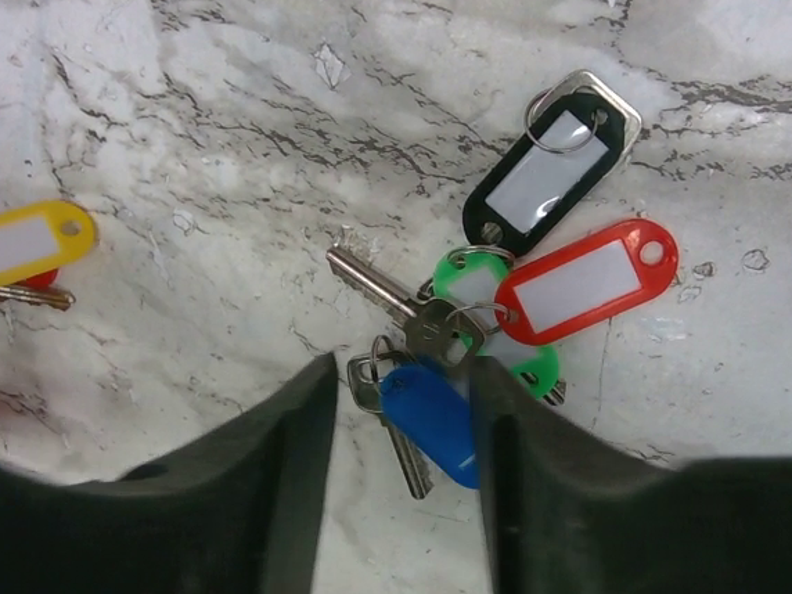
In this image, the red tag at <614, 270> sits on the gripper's right.
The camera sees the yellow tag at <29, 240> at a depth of 17.1 centimetres.
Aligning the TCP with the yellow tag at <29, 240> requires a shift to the left.
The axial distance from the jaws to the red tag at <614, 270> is 1.2 centimetres.
